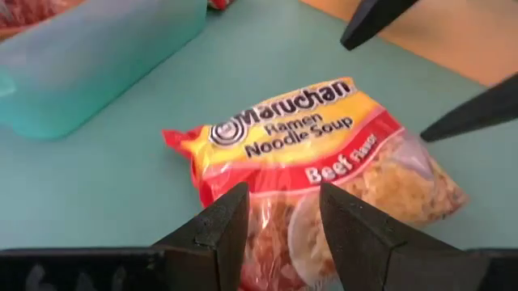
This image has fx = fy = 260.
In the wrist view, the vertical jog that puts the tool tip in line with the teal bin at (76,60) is 0.052 m up.
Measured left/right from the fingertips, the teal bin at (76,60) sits 0.108 m to the left.
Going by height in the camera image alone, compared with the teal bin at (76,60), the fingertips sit lower.
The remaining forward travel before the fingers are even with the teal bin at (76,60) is 0.048 m.
